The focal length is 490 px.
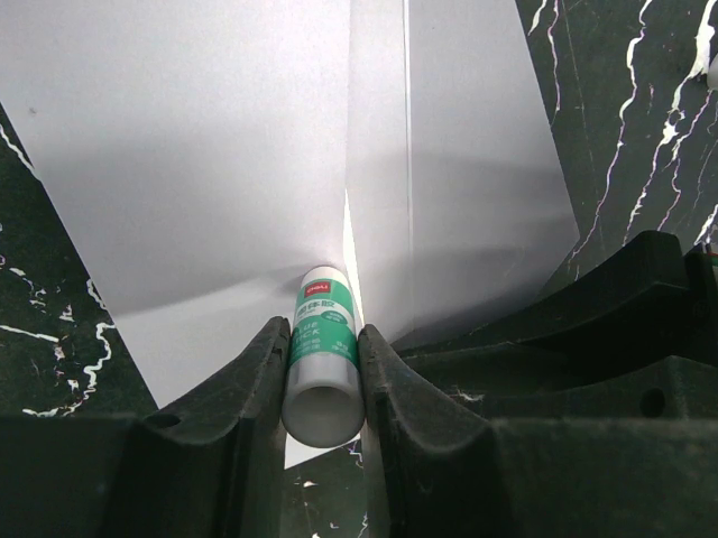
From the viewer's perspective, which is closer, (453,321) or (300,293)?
(300,293)

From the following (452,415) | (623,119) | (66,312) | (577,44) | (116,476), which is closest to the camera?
(116,476)

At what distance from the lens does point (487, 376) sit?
0.191m

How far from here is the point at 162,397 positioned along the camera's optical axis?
17.8 cm

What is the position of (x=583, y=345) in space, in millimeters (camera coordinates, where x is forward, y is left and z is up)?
(171, -77, -27)

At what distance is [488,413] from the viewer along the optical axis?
16.9 centimetres

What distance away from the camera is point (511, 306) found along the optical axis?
0.789 ft

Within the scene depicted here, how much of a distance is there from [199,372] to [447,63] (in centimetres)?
13.9

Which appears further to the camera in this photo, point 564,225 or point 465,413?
point 564,225

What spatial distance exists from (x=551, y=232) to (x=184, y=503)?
20.7cm

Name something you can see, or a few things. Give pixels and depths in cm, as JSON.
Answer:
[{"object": "green-and-white glue stick", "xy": [325, 319], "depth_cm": 13.5}]

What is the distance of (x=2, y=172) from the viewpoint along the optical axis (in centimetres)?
11.9

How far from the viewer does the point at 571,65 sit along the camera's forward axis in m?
0.179

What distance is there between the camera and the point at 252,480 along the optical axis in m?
0.077

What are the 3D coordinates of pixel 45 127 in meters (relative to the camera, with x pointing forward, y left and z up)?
(0.117, 0.079, 0.036)

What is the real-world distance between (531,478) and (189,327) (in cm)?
15.1

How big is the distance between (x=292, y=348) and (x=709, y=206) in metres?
0.254

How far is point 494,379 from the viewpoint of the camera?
0.191 metres
